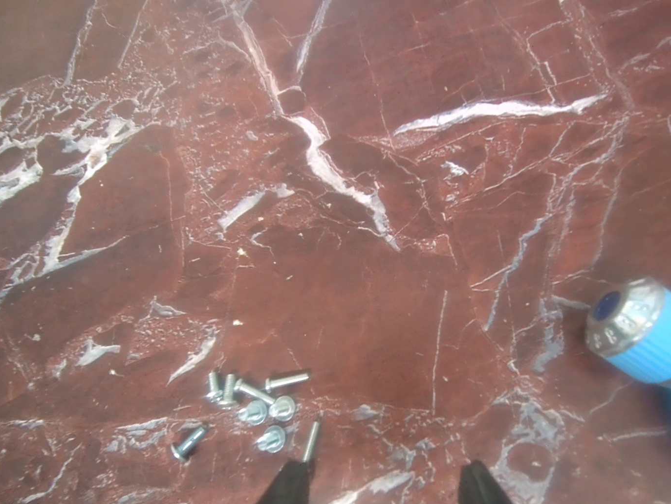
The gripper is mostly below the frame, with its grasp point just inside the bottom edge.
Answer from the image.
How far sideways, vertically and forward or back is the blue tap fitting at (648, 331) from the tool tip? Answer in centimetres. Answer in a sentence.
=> Head 10.7 centimeters to the right, 1.4 centimeters up and 5.1 centimeters forward.
